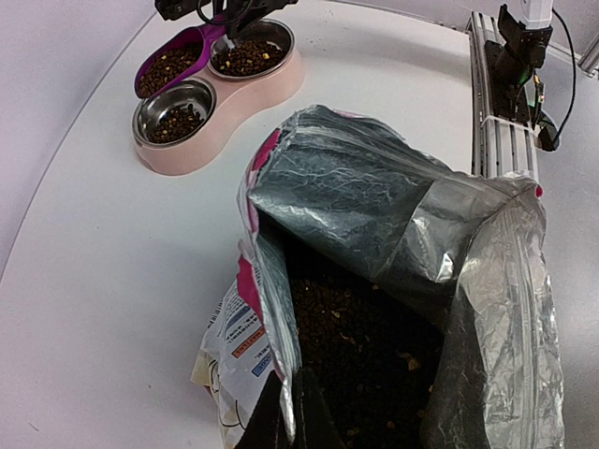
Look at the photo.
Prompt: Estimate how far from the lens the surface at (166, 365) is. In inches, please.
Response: Somewhere near 13.8 in.

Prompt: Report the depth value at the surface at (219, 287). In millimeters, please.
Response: Estimated at 380 mm.

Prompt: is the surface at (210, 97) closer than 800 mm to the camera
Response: yes

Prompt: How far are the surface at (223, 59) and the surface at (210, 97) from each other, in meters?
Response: Around 0.082 m, point to point.

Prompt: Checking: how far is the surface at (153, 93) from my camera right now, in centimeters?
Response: Roughly 35.2 cm from the viewpoint.

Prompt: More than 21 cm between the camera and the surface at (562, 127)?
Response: yes

